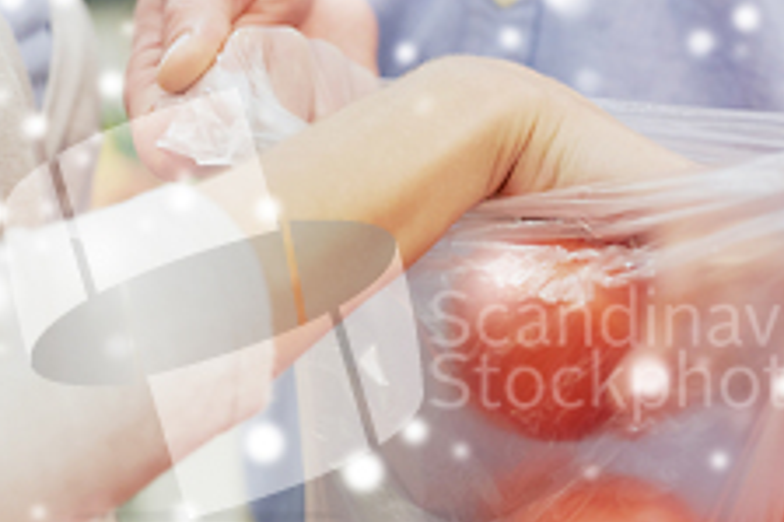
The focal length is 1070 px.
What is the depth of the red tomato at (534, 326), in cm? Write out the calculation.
Edge pixels: (545, 241), (545, 440)
Physical size ≈ 7.2 cm
Size in pixels = 440 - 241 = 199 px
Distance = focal length * physical size / size in pixels = 1070 * 7.2 / 199 = 38.7 cm
